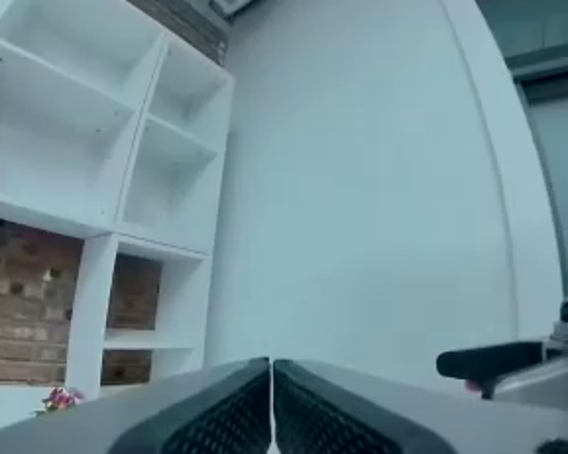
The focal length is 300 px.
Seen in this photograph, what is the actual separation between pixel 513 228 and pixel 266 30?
1.37 metres

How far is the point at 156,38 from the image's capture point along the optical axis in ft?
2.60

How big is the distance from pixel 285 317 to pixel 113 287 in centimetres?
58.8

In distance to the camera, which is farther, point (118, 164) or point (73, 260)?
point (73, 260)

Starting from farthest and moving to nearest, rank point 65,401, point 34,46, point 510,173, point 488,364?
1. point 34,46
2. point 510,173
3. point 65,401
4. point 488,364

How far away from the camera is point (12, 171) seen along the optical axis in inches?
24.57

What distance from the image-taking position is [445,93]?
71.8cm

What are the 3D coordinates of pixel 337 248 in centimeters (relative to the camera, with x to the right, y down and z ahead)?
(14.8, 6.1, 82.3)

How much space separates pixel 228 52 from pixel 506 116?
1.40 meters

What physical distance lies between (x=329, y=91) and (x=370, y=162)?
0.34 metres

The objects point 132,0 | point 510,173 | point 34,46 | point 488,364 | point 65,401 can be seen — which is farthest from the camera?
point 132,0

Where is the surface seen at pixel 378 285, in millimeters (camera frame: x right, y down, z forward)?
(237, 149, 728)

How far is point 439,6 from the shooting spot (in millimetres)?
768

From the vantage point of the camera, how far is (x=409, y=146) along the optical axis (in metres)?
0.75

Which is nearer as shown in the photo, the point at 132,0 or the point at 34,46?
the point at 34,46

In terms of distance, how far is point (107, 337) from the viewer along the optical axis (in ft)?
2.22

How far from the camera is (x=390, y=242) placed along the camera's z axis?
0.73 m

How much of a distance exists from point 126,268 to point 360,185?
822 millimetres

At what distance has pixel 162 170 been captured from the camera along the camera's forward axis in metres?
1.01

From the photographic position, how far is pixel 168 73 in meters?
0.95

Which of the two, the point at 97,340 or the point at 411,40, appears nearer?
the point at 97,340

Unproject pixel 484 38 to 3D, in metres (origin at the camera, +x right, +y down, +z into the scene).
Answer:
(0.574, -0.523, 0.662)

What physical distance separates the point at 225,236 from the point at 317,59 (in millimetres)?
772
